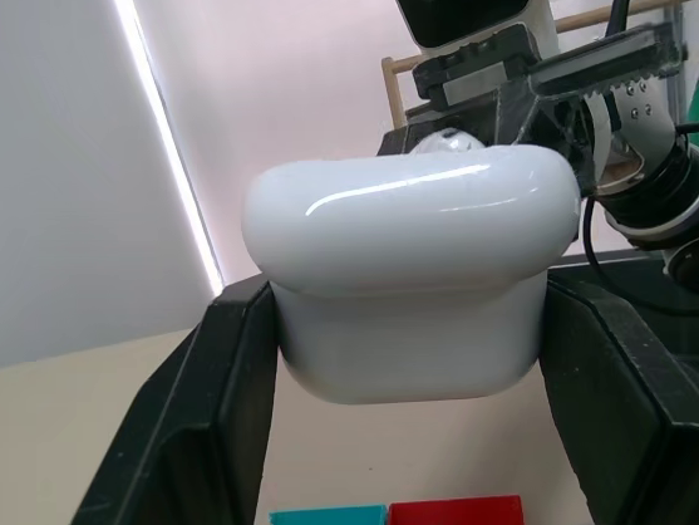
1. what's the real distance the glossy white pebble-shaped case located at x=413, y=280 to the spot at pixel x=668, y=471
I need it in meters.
~0.041m
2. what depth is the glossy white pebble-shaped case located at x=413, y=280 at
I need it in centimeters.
~7.7cm
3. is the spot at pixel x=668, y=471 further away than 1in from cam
Yes
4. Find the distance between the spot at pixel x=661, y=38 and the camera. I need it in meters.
~0.115m
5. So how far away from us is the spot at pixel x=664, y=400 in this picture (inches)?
~2.3in
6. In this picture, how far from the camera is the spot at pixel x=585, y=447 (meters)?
~0.074m
